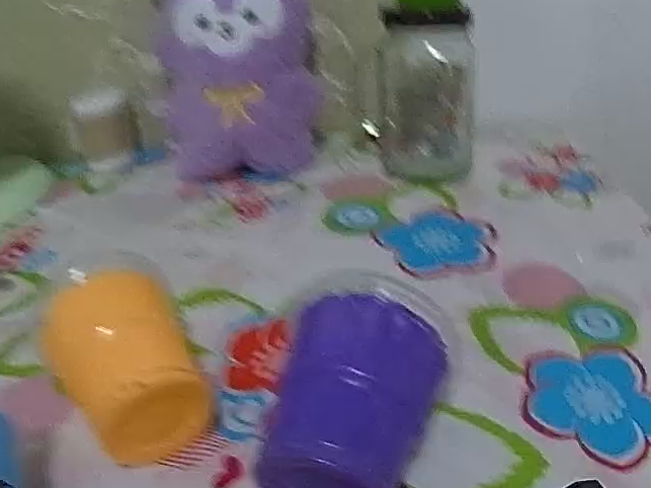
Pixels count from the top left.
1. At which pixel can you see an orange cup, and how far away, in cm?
(x=129, y=364), 25.0 cm
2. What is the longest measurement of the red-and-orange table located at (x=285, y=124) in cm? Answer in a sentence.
This photo doesn't show any red-and-orange table.
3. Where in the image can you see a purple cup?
(x=351, y=410)
